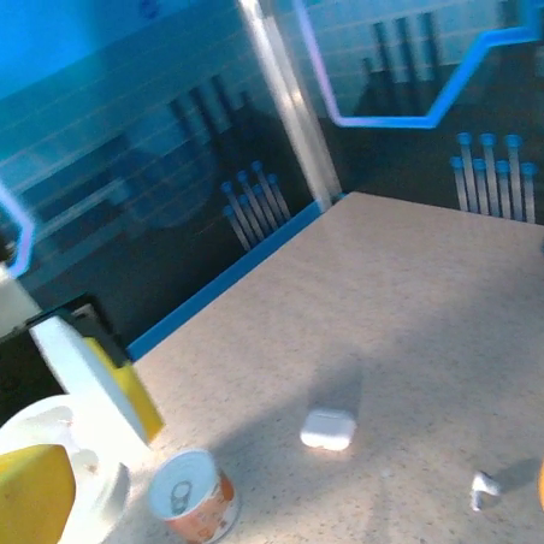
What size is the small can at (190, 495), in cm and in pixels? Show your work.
Real size ≈ 9.1 cm
Edges: (166, 462), (220, 537)
Apparent size = √((220 − 166)² + (537 − 462)²) = 92 px
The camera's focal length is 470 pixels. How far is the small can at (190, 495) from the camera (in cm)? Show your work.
Depth = focal length × real size ÷ apparent size = 470 × 9.1 ÷ 92 = 46.5 cm
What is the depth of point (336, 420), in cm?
50.7
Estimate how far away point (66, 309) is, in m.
0.226
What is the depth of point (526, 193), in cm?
65.1
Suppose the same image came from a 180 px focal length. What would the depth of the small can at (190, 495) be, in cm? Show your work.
Depth = focal length × real size ÷ apparent size = 180 × 9.1 ÷ 92 = 17.8 cm
